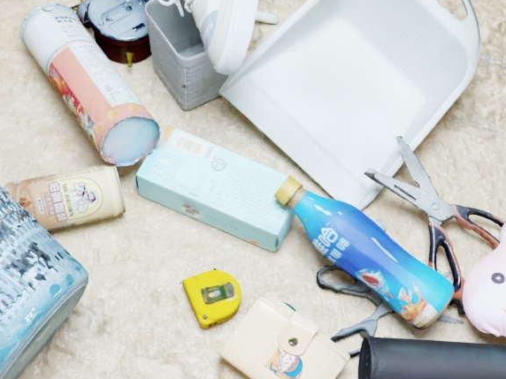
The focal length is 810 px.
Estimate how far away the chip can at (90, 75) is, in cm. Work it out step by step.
Edge pixels: (32, 10), (142, 158)
Real span across the line of sight ≈ 20.5 cm
Span in the image = sqrt((142 - 32)^2 + (158 - 10)^2) = 184 px
Distance = focal length * real span / span in the image = 810 * 20.5 / 184 = 90.2 cm
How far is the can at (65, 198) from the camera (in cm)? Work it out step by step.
Edge pixels: (10, 196), (119, 176)
Real span across the line of sight ≈ 11.8 cm
Span in the image = sqrt((119 - 10)^2 + (196 - 176)^2) = 111 px
Distance = focal length * real span / span in the image = 810 * 11.8 / 111 = 86.1 cm
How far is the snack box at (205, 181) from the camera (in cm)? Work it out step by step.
Edge pixels: (144, 158), (291, 221)
Real span across the line of sight ≈ 18.0 cm
Span in the image = sqrt((291 - 144)^2 + (221 - 158)^2) = 160 px
Distance = focal length * real span / span in the image = 810 * 18.0 / 160 = 91.1 cm
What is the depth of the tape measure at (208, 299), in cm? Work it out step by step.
Edge pixels: (204, 271), (223, 322)
Real span across the line of sight ≈ 5.8 cm
Span in the image = sqrt((223 - 204)^2 + (322 - 271)^2) = 54 px
Distance = focal length * real span / span in the image = 810 * 5.8 / 54 = 87.0 cm
